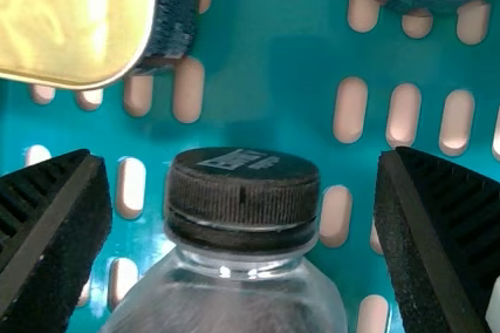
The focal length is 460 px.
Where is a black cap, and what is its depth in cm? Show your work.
Position in the image: (233, 198)
Edge pixels: (166, 194), (316, 205)
Size in the image = √((316 − 166)² + (205 − 194)²) = 150 px
Physical size ≈ 3.7 cm
Distance from the camera = focal length × physical size ÷ size in the image = 460 × 3.7 ÷ 150 = 11.3 cm
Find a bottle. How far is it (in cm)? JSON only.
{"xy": [233, 321], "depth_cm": 10.4}
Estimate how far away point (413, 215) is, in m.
0.094
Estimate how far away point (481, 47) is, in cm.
15.2
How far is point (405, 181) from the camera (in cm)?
10.6
